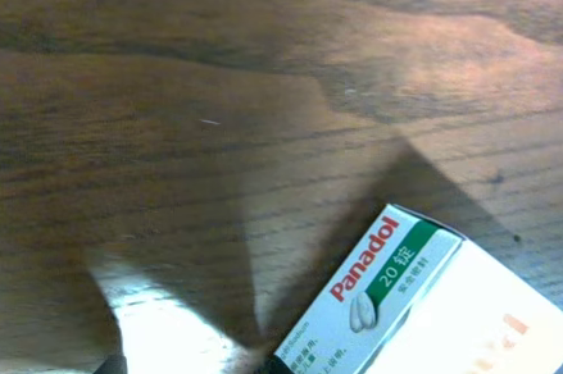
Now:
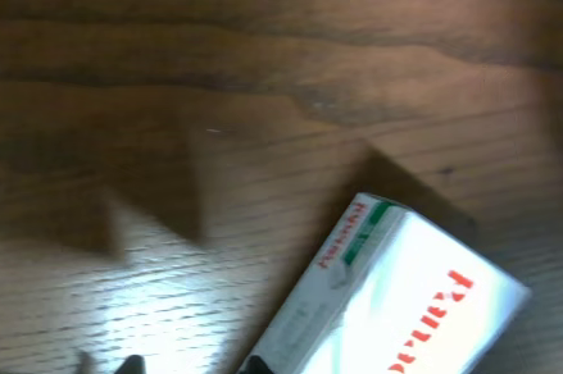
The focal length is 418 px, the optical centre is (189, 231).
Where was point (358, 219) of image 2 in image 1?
[389, 241]
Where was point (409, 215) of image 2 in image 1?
[464, 245]
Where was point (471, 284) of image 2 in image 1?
[525, 330]
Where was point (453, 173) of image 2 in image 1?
[504, 183]
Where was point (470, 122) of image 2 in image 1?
[531, 119]
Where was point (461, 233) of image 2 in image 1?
[502, 255]
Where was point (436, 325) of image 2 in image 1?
out of view
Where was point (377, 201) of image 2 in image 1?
[416, 220]
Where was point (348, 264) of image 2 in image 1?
[375, 301]
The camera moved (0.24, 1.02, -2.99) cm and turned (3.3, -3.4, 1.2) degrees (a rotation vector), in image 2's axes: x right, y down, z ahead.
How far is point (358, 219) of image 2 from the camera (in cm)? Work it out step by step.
Match in image 1: (389, 241)
Lens distortion: small
Without the rotation = (389, 241) rotated by (-3.3, 3.4, -1.2) degrees = (421, 261)
Shift in x = 421 - 358 = 63 px
Pixels from centre = 421 - 189 = 232 px
Depth = (focal length * move right - pixels from centre * move ahead) / shift = (418 * 0.24 - 232 * (-2.99)) / 63 = (100.32 - (-693.68)) / 63 = 794 / 63 = 12.6 cm
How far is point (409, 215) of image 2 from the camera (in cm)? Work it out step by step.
Match in image 1: (464, 245)
Lens distortion: small
Without the rotation = (464, 245) rotated by (-3.3, 3.4, -1.2) degrees = (503, 264)
Shift in x = 503 - 409 = 94 px
Pixels from centre = 503 - 189 = 314 px
Depth = (focal length * move right - pixels from centre * move ahead) / shift = (418 * 0.24 - 314 * (-2.99)) / 94 = (100.32 - (-938.86)) / 94 = 1039.18 / 94 = 11.1 cm
